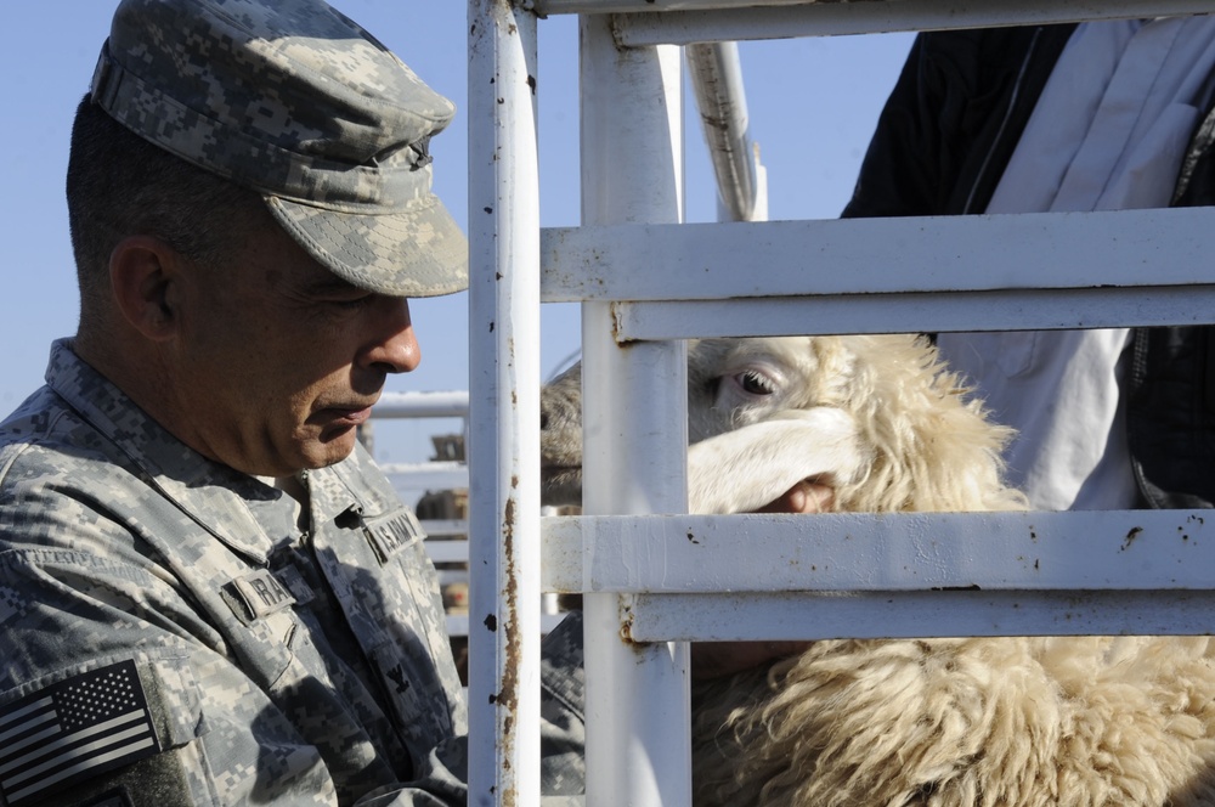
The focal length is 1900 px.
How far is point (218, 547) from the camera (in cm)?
112.9
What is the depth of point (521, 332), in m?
0.899
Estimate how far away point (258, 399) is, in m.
1.142
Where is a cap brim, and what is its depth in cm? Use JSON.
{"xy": [382, 247], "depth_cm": 111.9}
